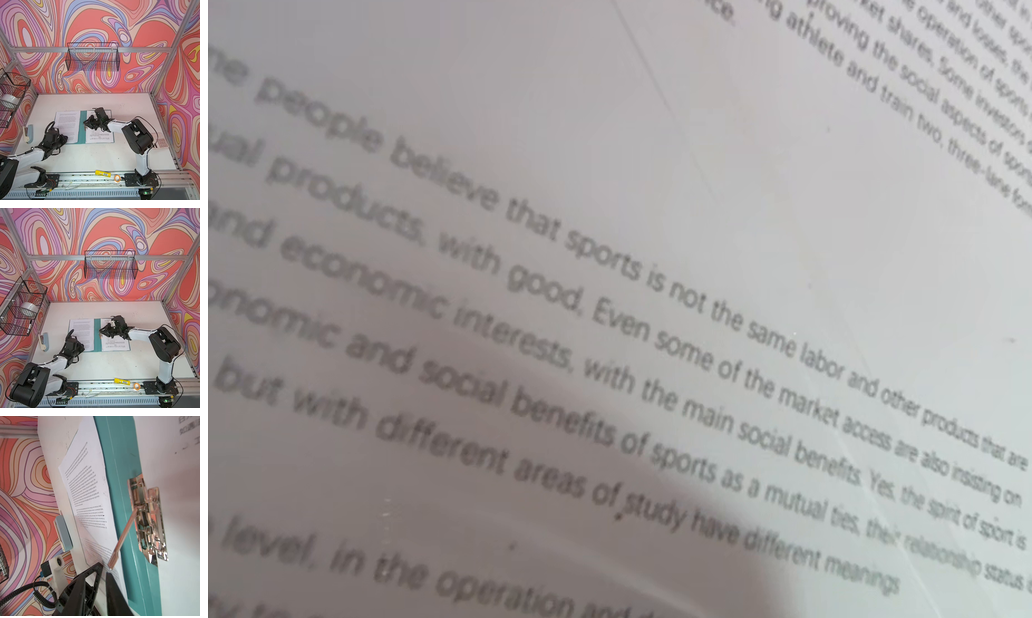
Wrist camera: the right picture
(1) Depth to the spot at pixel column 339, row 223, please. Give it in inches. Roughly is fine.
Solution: 3 in
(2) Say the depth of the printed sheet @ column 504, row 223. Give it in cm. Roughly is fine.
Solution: 9 cm
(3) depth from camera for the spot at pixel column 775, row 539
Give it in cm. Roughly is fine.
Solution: 10 cm
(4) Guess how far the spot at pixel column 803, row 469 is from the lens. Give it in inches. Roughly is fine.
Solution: 4 in
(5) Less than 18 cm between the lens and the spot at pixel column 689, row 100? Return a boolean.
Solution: True
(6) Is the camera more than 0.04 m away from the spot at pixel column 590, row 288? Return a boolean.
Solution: True
